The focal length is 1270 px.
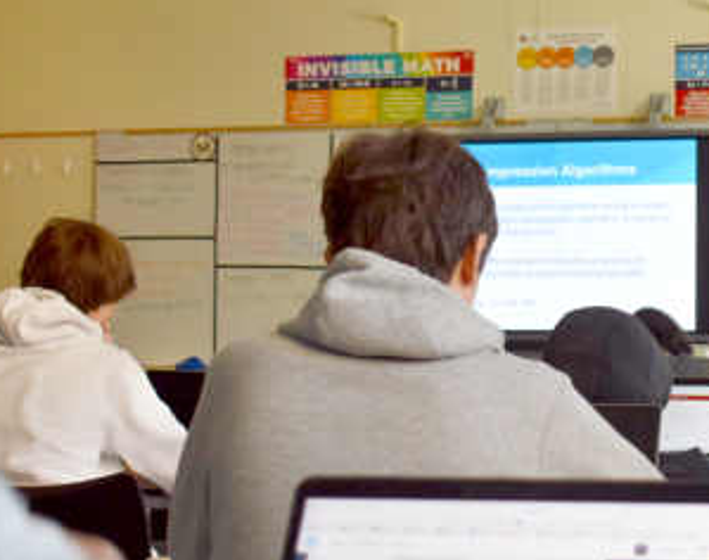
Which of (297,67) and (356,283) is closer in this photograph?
(356,283)

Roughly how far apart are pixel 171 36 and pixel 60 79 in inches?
26.0

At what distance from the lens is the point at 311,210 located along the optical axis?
246 inches

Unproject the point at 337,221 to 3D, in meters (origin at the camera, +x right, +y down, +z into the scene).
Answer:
(-0.02, -0.08, 1.74)

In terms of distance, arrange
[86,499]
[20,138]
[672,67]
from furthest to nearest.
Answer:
[20,138] > [672,67] > [86,499]

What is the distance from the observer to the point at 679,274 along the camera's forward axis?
225 inches

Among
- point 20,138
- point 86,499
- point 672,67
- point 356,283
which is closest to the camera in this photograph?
point 356,283

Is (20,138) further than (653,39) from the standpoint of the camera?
Yes

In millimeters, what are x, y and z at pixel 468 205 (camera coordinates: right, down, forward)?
(152, -100, 1696)

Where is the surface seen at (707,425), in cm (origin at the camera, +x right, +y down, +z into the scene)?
(102, 42, 360)

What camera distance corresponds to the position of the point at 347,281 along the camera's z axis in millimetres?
1430

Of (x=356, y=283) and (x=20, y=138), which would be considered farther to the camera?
(x=20, y=138)

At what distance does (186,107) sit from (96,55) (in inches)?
23.5

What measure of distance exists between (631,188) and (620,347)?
127 inches

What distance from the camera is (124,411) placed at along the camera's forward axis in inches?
107

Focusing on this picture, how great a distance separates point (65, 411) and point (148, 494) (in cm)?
58

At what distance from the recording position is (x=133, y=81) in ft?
21.9

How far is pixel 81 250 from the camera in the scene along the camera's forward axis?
2936 millimetres

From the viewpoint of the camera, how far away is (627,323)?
274 centimetres

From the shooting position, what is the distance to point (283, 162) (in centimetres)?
632

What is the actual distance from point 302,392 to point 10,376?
4.74 ft

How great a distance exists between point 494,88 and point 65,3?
7.71 feet

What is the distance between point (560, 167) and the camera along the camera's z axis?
590 cm
